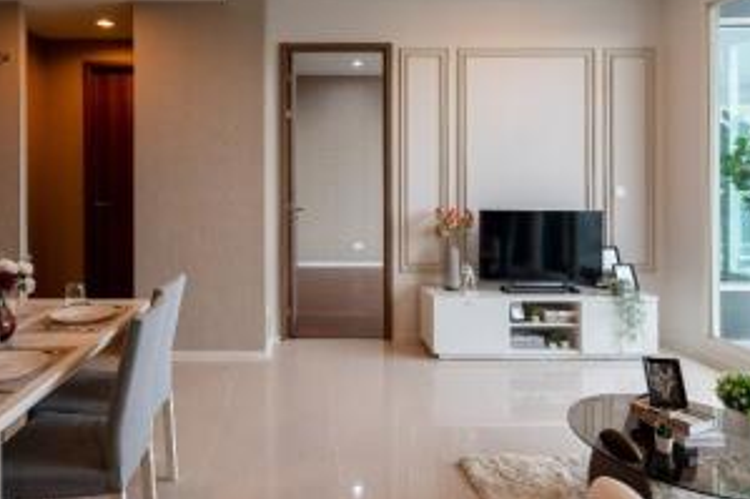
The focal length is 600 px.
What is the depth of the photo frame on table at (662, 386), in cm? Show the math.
Endpoints: (660, 356), (669, 409)
True size: about 21.2 cm
Size in the image = sqrt((669 - 660)^2 + (409 - 356)^2) = 54 px
Distance from the camera = focal length * true size / size in the image = 600 * 21.2 / 54 = 235.6 cm
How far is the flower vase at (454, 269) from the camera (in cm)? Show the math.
Endpoints: (453, 241), (453, 290)
True size: about 36.8 cm
Size in the image = 290 - 241 = 49 px
Distance from the camera = focal length * true size / size in the image = 600 * 36.8 / 49 = 450.6 cm
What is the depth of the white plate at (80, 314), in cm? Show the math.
Endpoints: (48, 315), (118, 312)
True size: about 28.6 cm
Size in the image = sqrt((118 - 48)^2 + (315 - 312)^2) = 70 px
Distance from the camera = focal length * true size / size in the image = 600 * 28.6 / 70 = 245.1 cm
